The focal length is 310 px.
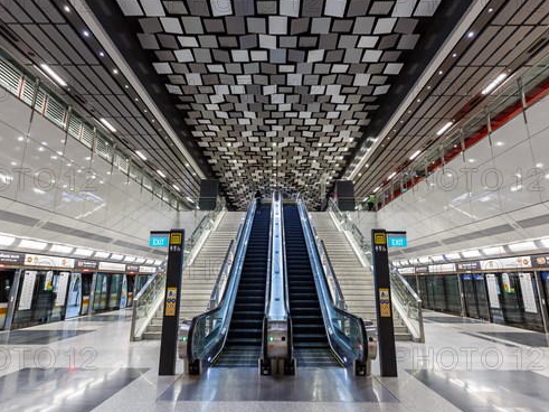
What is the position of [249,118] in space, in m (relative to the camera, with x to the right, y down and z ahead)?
(-0.91, -3.24, 11.55)

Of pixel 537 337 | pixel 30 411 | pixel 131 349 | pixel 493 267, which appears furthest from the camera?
pixel 493 267

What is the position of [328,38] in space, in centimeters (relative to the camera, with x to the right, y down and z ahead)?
(130, -405, 759)

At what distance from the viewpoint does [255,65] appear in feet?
28.3

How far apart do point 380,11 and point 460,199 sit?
5.59 meters

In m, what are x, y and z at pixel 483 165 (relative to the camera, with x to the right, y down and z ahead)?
(5.29, -1.03, 7.84)

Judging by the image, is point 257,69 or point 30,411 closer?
point 30,411

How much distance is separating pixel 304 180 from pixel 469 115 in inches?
435

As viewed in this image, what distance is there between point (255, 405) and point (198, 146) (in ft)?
40.3

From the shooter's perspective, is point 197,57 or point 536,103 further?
point 197,57

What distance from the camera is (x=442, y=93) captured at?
840 centimetres

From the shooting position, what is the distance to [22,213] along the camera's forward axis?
7.03 m

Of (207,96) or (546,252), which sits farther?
(207,96)

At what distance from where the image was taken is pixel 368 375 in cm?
433

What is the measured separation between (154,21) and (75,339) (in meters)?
7.45

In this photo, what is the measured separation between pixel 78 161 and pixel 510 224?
443 inches

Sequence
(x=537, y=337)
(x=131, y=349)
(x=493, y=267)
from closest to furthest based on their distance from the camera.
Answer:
(x=131, y=349) → (x=537, y=337) → (x=493, y=267)

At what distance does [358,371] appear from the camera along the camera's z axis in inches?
171

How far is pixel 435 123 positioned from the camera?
33.1 ft

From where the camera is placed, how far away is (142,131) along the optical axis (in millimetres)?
10664

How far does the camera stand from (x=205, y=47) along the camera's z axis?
7.95 m

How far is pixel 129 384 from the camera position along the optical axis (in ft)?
12.9

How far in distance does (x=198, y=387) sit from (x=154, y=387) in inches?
21.2
